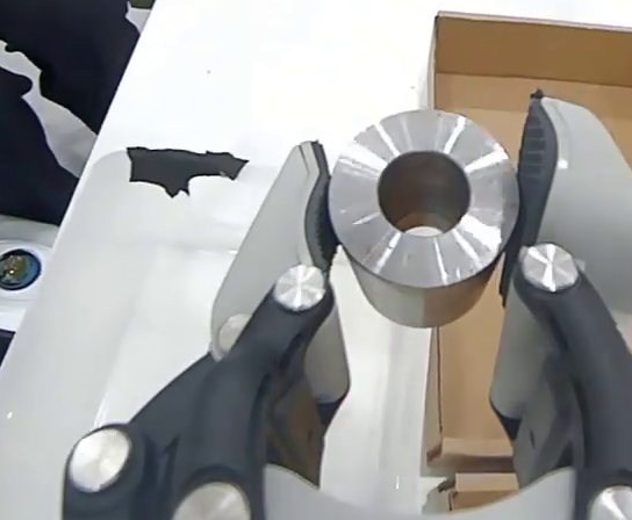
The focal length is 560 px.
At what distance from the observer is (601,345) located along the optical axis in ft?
0.246

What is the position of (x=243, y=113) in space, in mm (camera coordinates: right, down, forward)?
(-62, -120, 462)

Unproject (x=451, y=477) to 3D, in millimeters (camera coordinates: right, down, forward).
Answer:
(68, 110, 299)

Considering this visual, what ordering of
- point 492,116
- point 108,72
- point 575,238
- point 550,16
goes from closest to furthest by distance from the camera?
1. point 575,238
2. point 492,116
3. point 550,16
4. point 108,72

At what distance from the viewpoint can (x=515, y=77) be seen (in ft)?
1.481

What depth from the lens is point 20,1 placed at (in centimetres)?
66.7

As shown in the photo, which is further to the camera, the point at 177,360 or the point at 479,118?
the point at 479,118

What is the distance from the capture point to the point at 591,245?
3.66 inches

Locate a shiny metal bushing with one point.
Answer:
[423, 229]

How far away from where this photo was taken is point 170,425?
8.7 cm

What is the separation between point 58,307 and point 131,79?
0.226 m

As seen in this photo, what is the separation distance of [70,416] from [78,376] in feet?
0.070

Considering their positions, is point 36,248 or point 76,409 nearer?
point 76,409

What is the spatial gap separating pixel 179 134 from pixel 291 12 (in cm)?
15.9

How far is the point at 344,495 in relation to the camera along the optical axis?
0.353m

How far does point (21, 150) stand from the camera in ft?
2.213

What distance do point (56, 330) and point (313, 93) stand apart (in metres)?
0.249

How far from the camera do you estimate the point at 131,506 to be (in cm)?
7.7
